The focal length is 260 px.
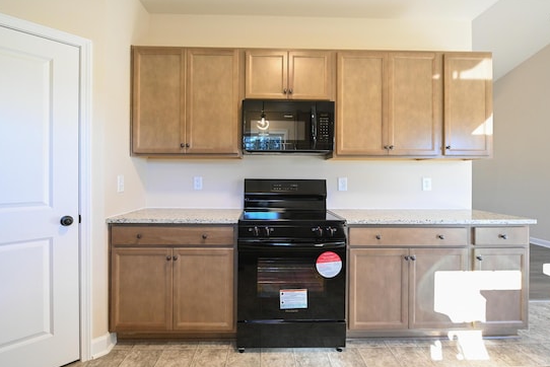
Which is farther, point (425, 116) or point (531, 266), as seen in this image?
point (531, 266)

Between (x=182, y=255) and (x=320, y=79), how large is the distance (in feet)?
5.87

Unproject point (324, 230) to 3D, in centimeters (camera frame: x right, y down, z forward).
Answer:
(35, 34, 191)

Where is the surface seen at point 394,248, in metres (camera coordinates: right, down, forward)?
(0.89, 0.49, 2.00)

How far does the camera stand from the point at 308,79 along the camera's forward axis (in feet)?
7.29

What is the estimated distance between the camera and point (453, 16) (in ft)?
8.19

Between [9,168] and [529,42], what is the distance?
22.3 feet

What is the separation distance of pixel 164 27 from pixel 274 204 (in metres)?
1.97

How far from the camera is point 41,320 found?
165 cm

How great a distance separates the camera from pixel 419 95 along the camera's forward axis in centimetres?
226

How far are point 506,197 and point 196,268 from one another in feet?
20.3

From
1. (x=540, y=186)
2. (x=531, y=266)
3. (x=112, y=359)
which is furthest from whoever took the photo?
(x=540, y=186)

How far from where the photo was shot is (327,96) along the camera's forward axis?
2.22m

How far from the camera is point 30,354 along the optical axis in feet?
5.30

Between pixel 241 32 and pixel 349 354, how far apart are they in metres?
2.86

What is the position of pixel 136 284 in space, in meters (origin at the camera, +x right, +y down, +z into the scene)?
(-1.01, 0.73, 1.91)

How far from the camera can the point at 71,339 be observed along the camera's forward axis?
174 centimetres

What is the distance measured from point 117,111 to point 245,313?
1790 mm

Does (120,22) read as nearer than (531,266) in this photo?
Yes

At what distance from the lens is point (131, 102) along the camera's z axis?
7.05 ft

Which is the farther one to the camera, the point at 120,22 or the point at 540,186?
the point at 540,186

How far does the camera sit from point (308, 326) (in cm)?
191

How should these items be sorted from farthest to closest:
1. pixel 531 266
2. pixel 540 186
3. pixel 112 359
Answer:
pixel 540 186 > pixel 531 266 > pixel 112 359
